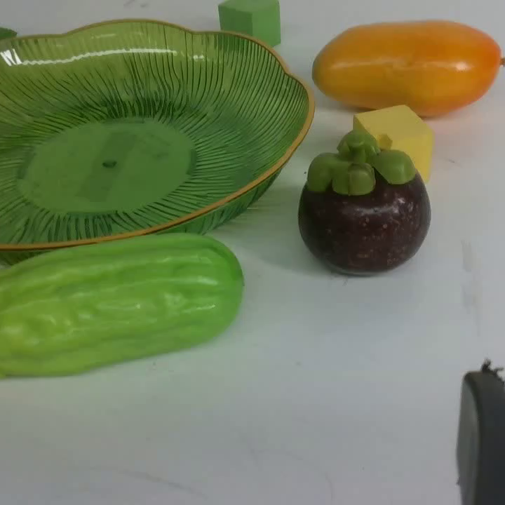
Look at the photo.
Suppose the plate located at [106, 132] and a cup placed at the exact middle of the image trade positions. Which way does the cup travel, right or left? Left.
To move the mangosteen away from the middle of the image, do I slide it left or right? Right.
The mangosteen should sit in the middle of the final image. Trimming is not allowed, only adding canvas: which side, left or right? Right.
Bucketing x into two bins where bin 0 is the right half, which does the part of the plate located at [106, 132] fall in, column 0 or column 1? Column 1.
